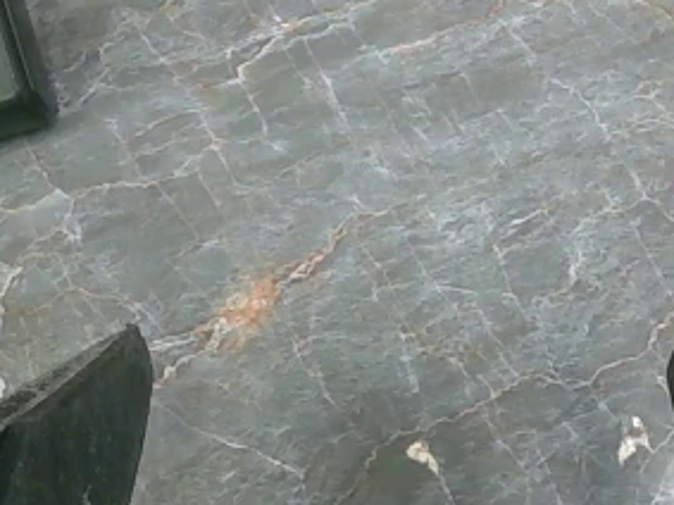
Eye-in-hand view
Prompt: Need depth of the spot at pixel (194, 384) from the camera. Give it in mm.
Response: Looking through the camera, the spot at pixel (194, 384) is about 224 mm away.

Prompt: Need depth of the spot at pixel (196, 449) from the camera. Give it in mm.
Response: Looking through the camera, the spot at pixel (196, 449) is about 216 mm away.

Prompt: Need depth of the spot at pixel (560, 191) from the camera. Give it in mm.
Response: Looking through the camera, the spot at pixel (560, 191) is about 240 mm away.

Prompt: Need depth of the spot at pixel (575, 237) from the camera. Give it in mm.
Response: Looking through the camera, the spot at pixel (575, 237) is about 233 mm away.

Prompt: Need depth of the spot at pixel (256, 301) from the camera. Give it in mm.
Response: Looking through the camera, the spot at pixel (256, 301) is about 233 mm away.

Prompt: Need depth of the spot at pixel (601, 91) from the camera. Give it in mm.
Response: Looking through the camera, the spot at pixel (601, 91) is about 255 mm away.

